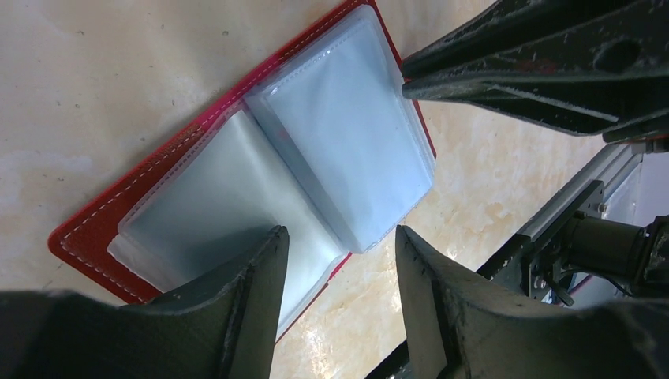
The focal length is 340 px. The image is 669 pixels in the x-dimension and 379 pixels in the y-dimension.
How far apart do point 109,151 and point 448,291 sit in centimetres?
11.1

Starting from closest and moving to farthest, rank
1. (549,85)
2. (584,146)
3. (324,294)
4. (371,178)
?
1. (549,85)
2. (371,178)
3. (324,294)
4. (584,146)

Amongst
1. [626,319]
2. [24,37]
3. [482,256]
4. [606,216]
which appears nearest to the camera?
[626,319]

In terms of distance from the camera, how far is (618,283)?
33.8cm

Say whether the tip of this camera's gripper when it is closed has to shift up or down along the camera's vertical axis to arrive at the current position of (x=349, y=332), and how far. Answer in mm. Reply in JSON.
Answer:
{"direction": "down", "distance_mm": 64}

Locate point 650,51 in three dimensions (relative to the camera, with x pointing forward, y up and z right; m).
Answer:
(0.079, 0.032, 0.072)

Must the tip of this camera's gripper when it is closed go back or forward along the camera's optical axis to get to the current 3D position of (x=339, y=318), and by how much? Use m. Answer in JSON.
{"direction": "forward", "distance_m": 0.043}

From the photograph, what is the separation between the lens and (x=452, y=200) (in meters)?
0.24

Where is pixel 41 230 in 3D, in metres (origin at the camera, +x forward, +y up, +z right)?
(0.103, -0.012, -0.092)

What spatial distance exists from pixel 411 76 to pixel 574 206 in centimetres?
34.2

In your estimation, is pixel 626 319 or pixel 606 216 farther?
pixel 606 216

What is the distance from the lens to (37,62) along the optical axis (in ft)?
0.31

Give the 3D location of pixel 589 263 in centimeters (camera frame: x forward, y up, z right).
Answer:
(35.1, -7.7, 26.0)

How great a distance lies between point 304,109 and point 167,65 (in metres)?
0.05

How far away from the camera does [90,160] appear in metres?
0.11

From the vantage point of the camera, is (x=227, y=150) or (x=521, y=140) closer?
(x=227, y=150)

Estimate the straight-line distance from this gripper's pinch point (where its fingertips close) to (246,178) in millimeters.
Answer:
46

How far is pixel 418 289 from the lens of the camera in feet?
0.34

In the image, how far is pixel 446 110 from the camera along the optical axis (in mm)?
216

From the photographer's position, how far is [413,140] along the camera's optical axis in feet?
0.57

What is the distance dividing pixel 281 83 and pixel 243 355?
0.298 ft

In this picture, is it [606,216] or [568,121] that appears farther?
[606,216]

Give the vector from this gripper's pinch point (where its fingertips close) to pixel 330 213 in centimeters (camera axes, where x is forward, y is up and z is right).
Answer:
(0.5, 0.8, -0.4)

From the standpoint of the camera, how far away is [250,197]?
13.5 centimetres

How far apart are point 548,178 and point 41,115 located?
0.39 metres

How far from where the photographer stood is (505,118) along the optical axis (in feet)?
0.87

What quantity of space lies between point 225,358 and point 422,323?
0.06m
